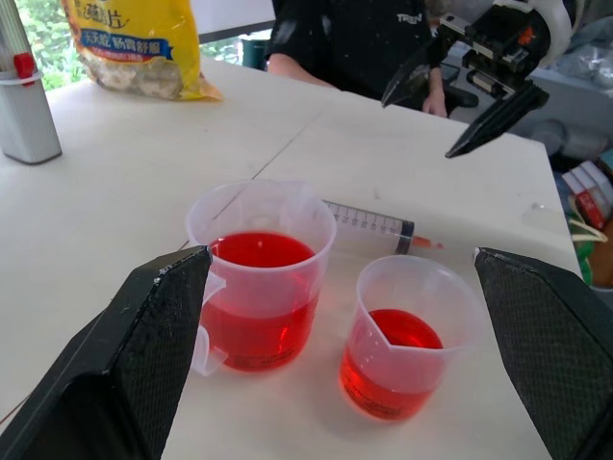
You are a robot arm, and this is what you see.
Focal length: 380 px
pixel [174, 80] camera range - 0.564 metres
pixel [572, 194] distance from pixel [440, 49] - 1.352 metres
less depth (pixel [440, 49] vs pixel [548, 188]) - Pixel [440, 49]
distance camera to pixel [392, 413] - 0.243 metres
